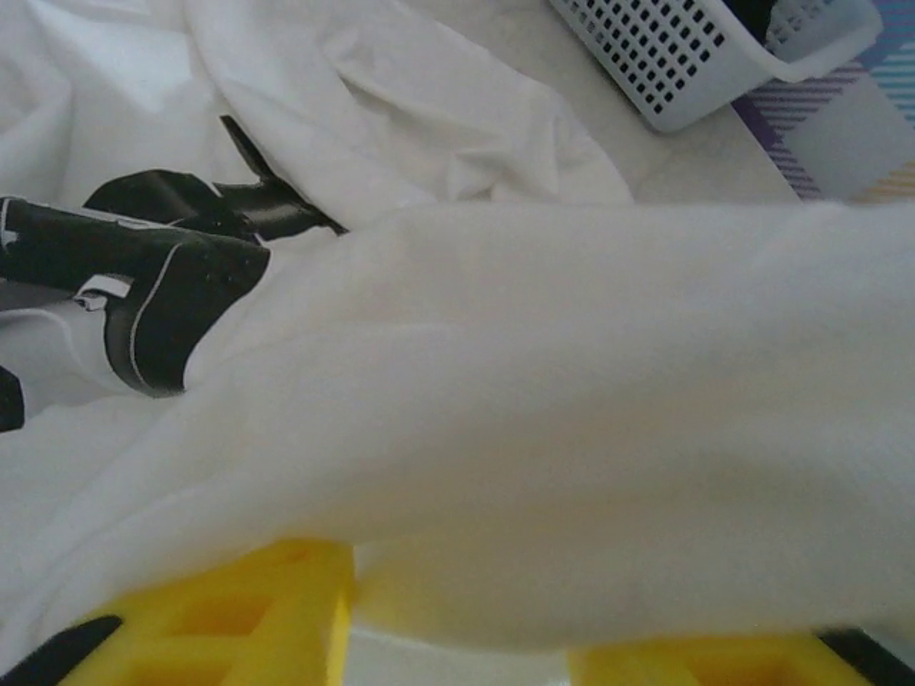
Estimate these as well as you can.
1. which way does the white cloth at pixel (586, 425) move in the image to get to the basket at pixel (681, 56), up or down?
up
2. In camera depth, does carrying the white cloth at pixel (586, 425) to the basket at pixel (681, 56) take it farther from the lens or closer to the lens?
farther
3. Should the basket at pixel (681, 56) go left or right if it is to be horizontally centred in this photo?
left
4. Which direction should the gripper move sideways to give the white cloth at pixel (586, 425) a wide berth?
left
